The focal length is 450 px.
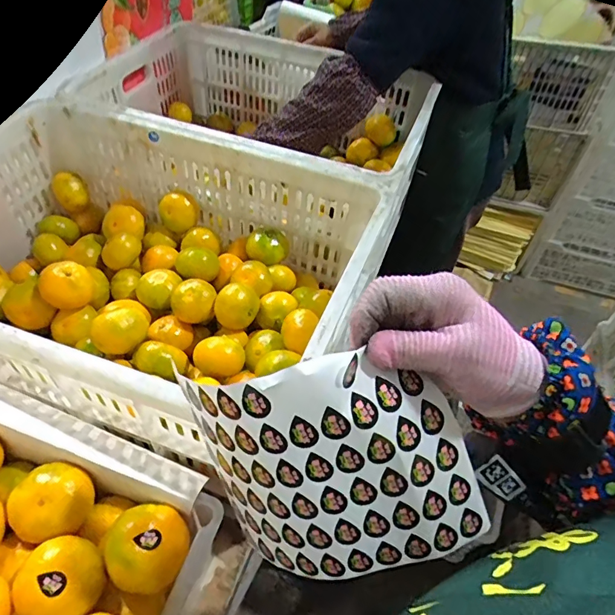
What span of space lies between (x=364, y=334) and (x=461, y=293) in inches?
2.50

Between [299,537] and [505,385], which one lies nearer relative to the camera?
[505,385]

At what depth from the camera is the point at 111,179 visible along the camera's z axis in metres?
0.810

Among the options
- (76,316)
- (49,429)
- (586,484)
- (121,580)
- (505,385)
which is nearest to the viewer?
(505,385)

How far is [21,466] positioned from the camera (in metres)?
0.457

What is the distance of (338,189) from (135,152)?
0.343m

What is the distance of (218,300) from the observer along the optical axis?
60.2 cm

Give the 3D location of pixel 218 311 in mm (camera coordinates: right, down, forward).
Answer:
(-120, 5, 607)

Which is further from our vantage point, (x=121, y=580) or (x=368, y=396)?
(x=121, y=580)

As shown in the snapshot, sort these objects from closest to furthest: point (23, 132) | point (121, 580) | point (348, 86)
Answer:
point (121, 580), point (23, 132), point (348, 86)

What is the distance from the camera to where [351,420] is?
10.39 inches

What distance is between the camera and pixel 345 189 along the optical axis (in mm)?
637

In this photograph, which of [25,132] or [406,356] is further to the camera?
[25,132]

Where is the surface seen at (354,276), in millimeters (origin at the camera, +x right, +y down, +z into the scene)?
(52, -34, 492)

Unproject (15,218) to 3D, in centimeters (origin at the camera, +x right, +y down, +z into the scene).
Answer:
(-48.4, -14.7, 74.8)

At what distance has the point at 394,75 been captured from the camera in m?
0.944

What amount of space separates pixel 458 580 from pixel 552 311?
174.6 cm

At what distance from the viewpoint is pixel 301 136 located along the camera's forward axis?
0.849 m

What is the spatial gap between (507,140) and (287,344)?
2.759 feet

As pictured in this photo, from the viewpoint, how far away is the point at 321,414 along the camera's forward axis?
0.262m

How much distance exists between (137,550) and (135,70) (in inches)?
34.29

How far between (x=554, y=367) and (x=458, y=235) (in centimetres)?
84.4

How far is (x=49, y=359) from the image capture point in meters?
0.422
